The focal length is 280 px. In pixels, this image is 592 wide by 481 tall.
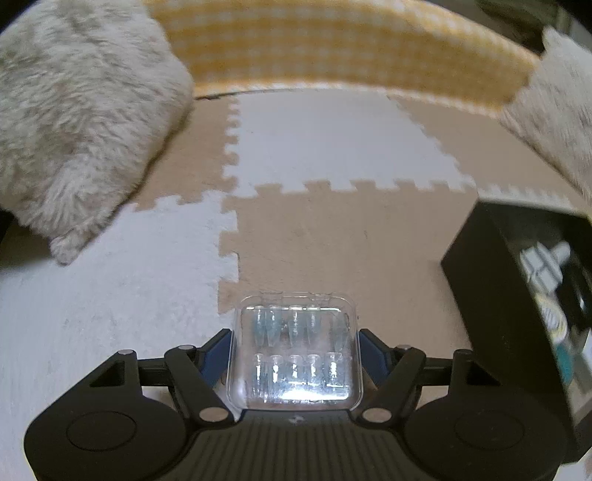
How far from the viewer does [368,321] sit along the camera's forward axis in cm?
17.4

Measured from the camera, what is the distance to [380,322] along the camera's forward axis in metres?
0.173

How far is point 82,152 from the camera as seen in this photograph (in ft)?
0.550

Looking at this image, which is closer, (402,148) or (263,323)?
(263,323)

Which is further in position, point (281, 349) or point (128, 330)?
point (128, 330)

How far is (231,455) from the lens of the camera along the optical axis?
1.83 inches

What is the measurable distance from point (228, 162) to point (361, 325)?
214mm

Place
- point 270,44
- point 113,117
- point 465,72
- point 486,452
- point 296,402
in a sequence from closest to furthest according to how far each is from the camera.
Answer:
1. point 486,452
2. point 296,402
3. point 113,117
4. point 270,44
5. point 465,72

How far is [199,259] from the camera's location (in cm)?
19.8

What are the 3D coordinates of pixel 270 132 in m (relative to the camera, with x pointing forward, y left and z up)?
(0.315, 0.032, 0.172)

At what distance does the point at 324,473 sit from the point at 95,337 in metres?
0.186

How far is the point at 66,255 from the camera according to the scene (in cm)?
18.4

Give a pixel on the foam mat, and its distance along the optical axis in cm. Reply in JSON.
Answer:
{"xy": [333, 241], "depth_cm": 21.2}

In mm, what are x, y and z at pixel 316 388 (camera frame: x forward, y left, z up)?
(117, -9, -54)

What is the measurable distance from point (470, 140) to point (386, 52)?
0.694ft

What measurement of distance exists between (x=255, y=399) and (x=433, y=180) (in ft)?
0.935

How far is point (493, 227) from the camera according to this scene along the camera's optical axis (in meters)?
0.135

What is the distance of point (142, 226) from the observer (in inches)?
8.48
